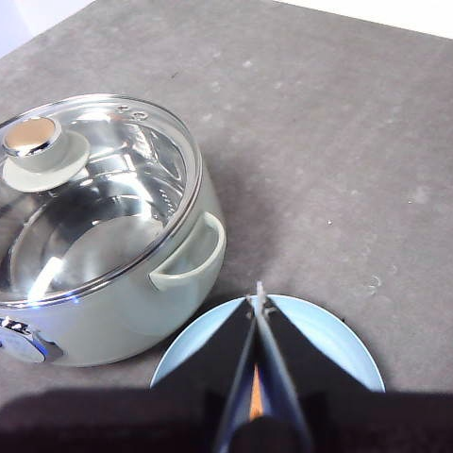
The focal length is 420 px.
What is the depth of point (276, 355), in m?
0.092
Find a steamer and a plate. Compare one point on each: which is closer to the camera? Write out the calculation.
Steamer: pixel (128, 312), depth ≈ 33.4 cm
Plate: pixel (335, 344), depth ≈ 39.1 cm
Compare the depths: 33.4 < 39.1
Answer: steamer
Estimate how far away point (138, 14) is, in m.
0.840
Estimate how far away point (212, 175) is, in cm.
55.0
